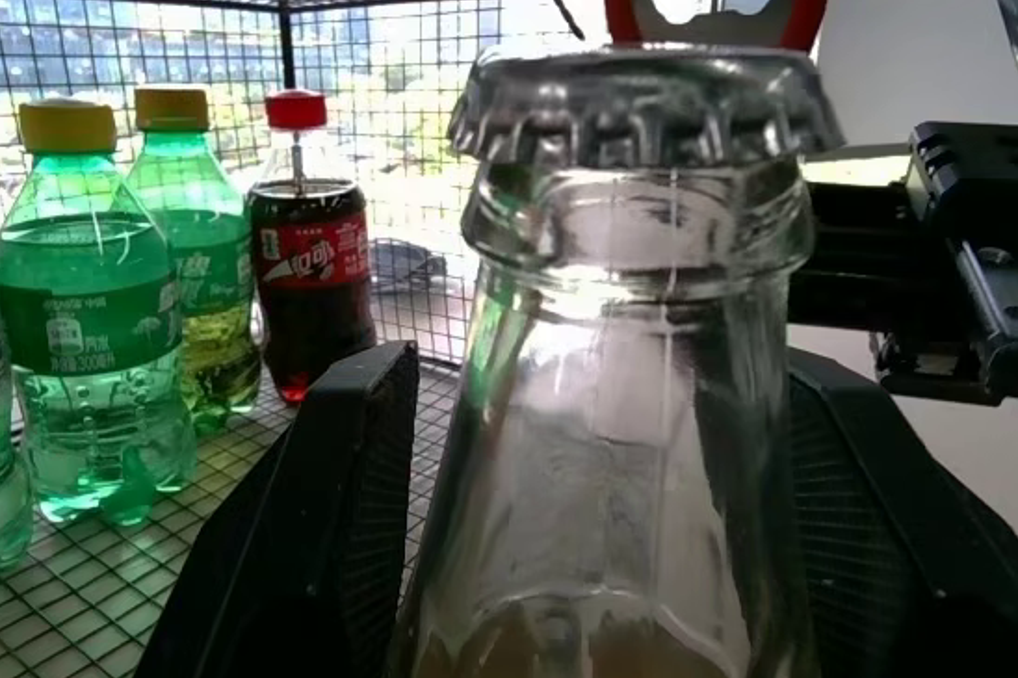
Judged by actual dimensions rather than image size, the smaller of the cap at [56, 125] and the bottle is the cap.
Along the image's vertical axis, the cap at [56, 125] is displaced from the bottle in this direction: up.
